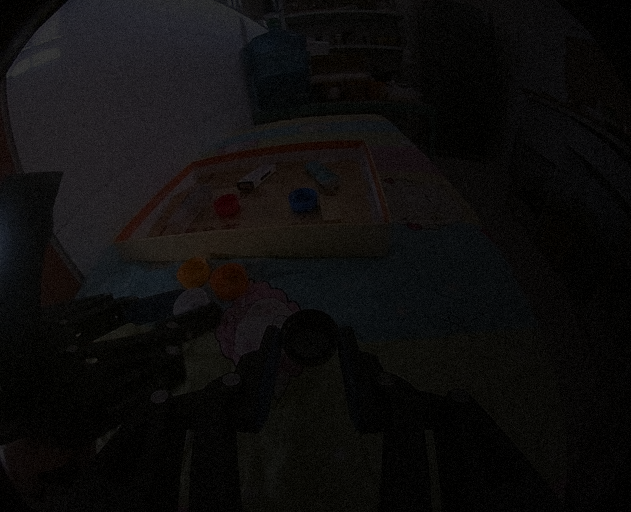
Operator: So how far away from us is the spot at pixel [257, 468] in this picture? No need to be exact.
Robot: 9 cm
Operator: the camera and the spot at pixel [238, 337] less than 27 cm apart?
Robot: Yes
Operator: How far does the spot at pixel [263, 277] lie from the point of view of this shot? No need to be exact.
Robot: 19 cm
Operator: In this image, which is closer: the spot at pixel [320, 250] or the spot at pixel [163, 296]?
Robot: The spot at pixel [163, 296]
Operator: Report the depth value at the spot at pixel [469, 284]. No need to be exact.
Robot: 16 cm
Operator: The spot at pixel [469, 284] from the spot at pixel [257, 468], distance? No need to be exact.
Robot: 19 cm
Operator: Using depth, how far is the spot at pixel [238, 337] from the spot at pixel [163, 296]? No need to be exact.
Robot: 7 cm
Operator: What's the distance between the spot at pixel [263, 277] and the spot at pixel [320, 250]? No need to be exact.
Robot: 5 cm
